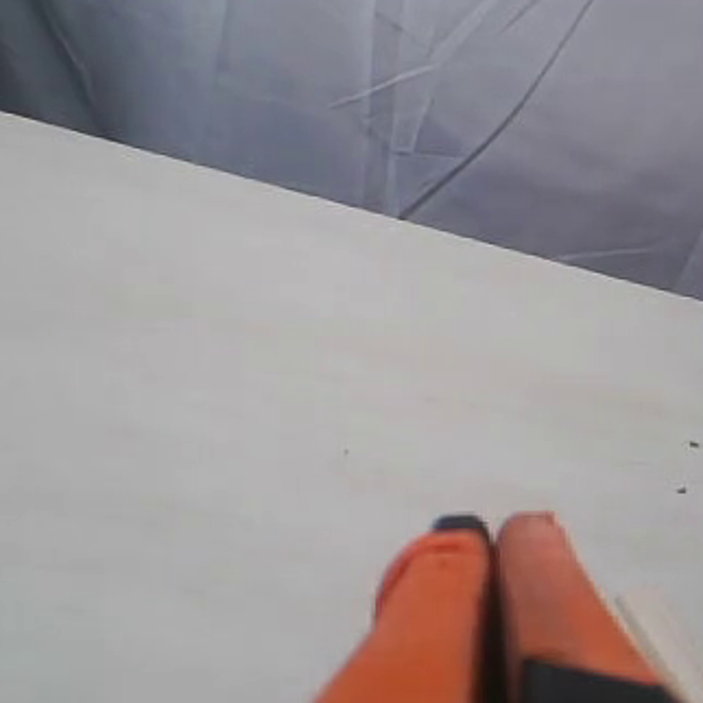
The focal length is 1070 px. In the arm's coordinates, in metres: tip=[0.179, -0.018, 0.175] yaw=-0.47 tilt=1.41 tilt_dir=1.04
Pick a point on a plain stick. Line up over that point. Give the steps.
Plain stick: at (699, 682)
Where the gripper would land: below the picture
Gap right in the picture ≈ 0.162 m
Gap up in the picture ≈ 0.199 m
Picture right, in the arm's axes = (cos(yaw), sin(yaw)) = (cos(-0.47), sin(-0.47)) = (0.892, -0.453)
Picture up, in the arm's axes = (-sin(yaw), cos(yaw)) = (0.453, 0.892)
Move = gap right · picture right + gap up · picture up = 0.162 · (0.892, -0.453) + 0.199 · (0.453, 0.892) = (0.235, 0.104) m
Target = tip + move = (0.179, -0.018) + (0.235, 0.104) = (0.414, 0.086) m
Distance to move = √(0.235² + 0.104²) = 0.257 m
Lined up already (within 0.02 m)? 0.257 ≥ 0.02, so no
